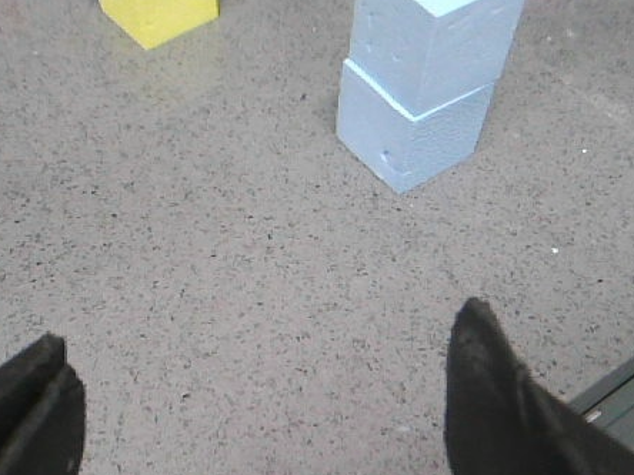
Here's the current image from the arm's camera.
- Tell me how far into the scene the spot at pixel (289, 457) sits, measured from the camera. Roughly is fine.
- The spot at pixel (289, 457) sits about 31 cm away.
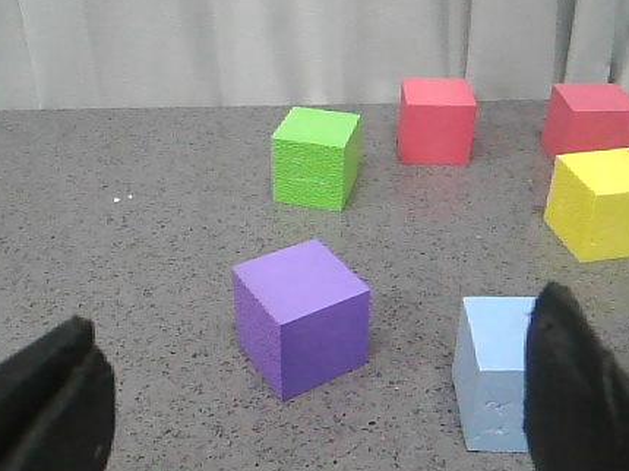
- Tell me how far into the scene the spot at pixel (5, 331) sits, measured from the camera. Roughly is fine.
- The spot at pixel (5, 331) sits about 47 cm away.
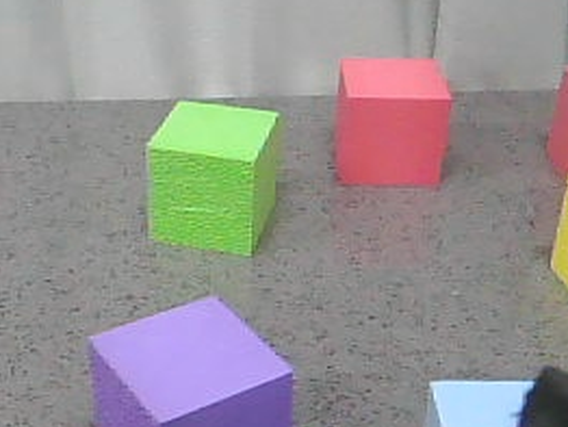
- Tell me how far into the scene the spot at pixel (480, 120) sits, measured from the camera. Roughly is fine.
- The spot at pixel (480, 120) sits about 75 cm away.
